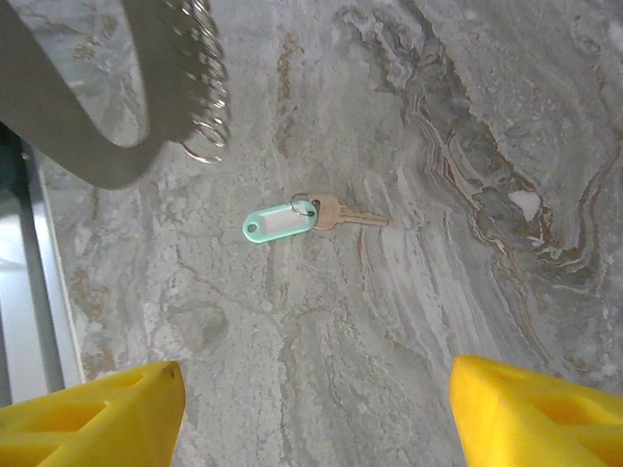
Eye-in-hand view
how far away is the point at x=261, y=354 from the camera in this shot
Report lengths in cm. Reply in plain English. From the lens, the point at x=261, y=354 is about 21.7 cm away.
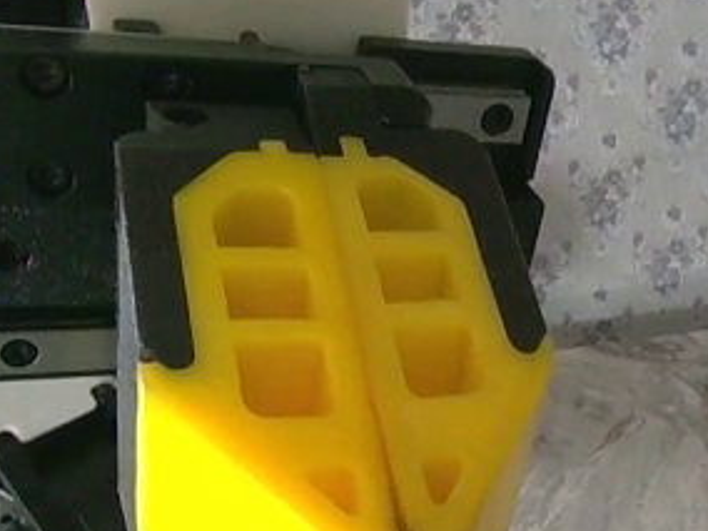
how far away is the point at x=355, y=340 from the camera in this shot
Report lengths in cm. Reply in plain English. From the lens, the point at x=355, y=340 is about 11.5 cm away.
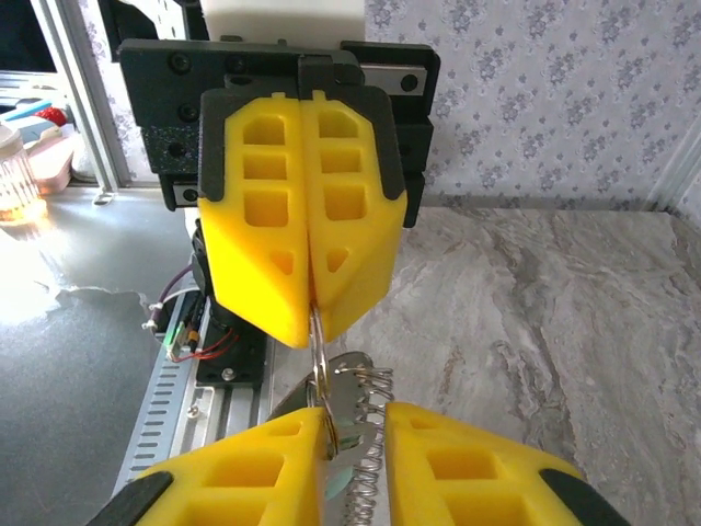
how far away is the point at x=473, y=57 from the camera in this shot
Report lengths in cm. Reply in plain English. From the lens, the point at x=473, y=57 is about 64.4 cm away.
